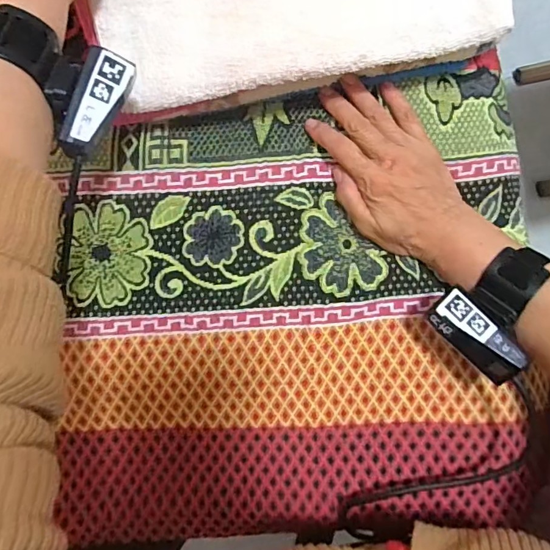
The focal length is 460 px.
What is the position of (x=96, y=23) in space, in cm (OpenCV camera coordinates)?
(-14.0, -19.7, 33.2)

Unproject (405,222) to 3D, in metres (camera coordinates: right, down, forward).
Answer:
(0.104, -0.044, 0.363)

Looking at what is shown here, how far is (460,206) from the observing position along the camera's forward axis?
0.375 m

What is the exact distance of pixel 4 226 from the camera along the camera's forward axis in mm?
208

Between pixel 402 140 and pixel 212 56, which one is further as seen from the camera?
pixel 402 140

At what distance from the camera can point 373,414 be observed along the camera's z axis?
1.302 feet

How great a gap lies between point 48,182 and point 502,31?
0.323m

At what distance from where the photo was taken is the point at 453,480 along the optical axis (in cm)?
39.7

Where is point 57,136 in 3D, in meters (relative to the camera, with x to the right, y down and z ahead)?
(-0.131, -0.085, 0.269)

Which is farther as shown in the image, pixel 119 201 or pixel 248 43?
pixel 119 201

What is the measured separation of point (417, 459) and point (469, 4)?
355 millimetres

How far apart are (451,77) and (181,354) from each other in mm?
330

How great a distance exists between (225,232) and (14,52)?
0.653ft

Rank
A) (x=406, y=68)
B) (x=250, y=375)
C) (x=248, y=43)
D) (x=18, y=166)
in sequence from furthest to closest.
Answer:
(x=250, y=375) → (x=406, y=68) → (x=248, y=43) → (x=18, y=166)

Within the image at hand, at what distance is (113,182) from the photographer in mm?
383

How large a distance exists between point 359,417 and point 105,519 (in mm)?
225

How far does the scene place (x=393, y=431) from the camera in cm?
39.7

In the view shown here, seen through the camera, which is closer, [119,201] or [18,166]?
[18,166]

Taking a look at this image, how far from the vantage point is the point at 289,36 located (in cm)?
31.3

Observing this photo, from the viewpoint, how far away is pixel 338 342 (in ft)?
1.293

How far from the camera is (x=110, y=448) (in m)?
0.426

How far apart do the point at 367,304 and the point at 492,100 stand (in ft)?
0.684

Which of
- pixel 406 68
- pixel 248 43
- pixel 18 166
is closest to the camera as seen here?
pixel 18 166
